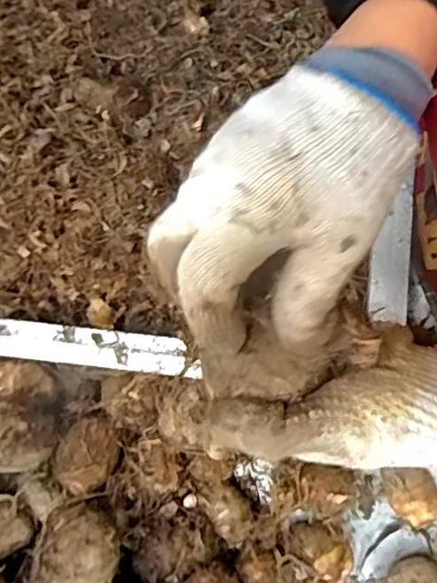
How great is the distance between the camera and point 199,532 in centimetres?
42.2

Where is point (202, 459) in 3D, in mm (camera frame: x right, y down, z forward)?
(-10, 116, 422)

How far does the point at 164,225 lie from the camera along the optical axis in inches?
9.82

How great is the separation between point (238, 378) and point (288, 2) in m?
0.333

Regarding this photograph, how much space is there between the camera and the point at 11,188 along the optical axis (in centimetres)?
46.2

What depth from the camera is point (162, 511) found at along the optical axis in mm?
421

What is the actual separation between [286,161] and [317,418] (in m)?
0.114

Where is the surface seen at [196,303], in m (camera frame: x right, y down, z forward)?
(-0.008, 0.004, 0.237)

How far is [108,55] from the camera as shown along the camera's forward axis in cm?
43.6

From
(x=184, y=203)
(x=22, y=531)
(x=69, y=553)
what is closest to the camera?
(x=184, y=203)

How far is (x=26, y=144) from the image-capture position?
44.9 cm

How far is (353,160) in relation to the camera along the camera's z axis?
231 millimetres

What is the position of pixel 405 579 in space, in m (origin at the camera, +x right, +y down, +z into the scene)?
(0.132, 0.199, 0.415)

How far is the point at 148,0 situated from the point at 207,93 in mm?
90

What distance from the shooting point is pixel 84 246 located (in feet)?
1.431

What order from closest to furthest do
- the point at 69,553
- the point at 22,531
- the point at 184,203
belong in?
the point at 184,203
the point at 69,553
the point at 22,531

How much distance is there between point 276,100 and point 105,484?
28.4 centimetres

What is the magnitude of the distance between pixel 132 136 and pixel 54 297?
0.440 ft

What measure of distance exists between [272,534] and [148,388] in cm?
13.6

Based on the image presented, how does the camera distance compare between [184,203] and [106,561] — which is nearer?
[184,203]

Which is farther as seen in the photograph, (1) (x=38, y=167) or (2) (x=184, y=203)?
(1) (x=38, y=167)

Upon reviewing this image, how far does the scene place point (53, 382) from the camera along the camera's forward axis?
43.9cm
